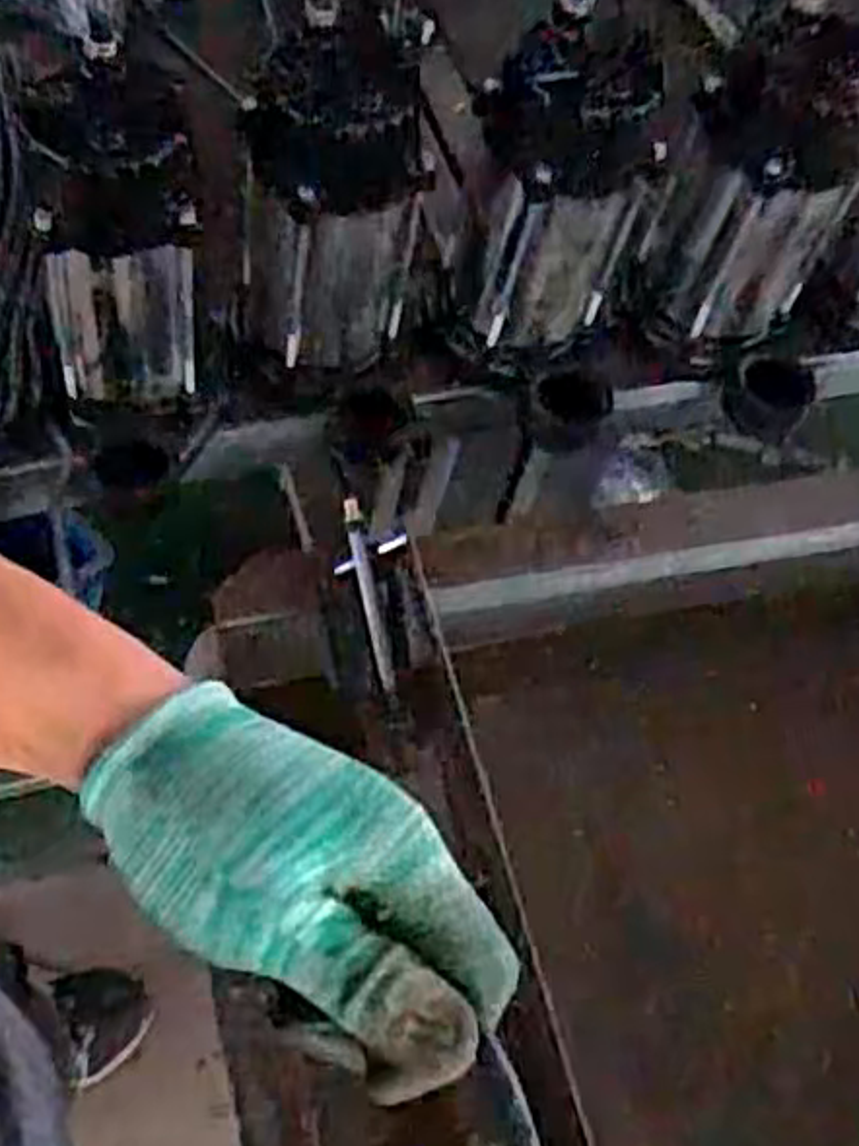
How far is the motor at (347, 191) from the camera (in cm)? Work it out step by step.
Endpoints: (336, 10), (336, 382)
Real size ≈ 21.9 cm
Size in the image = 382 − 10 = 372 px
Focal length ≈ 1210 px
Depth = focal length × real size / size in the image = 1210 × 21.9 / 372 = 71.2 cm
